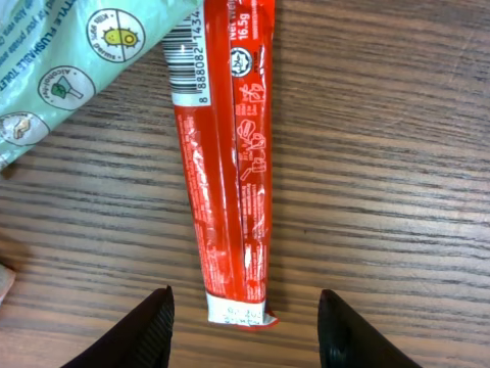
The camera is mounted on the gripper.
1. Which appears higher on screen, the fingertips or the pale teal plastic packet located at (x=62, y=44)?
The pale teal plastic packet located at (x=62, y=44) is higher in the picture.
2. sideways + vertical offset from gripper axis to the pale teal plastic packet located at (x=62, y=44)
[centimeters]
To center the pale teal plastic packet located at (x=62, y=44) on the tool axis, the gripper moves 4.0 cm left and 6.9 cm up.
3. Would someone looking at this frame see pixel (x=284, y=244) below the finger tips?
No.
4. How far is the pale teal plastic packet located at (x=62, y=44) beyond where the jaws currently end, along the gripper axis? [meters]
The pale teal plastic packet located at (x=62, y=44): 0.007 m.
